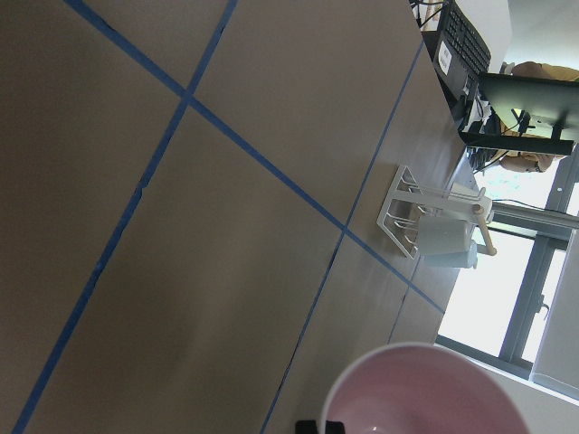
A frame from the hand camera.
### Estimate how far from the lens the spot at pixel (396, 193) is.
Approximately 32.3 inches.

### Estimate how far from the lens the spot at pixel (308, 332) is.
Approximately 28.2 inches.

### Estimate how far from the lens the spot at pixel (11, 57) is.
Approximately 11.9 inches.

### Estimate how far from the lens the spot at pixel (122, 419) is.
Approximately 17.8 inches.

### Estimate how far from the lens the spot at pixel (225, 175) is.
Approximately 19.3 inches.

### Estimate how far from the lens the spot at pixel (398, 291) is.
Approximately 39.4 inches.

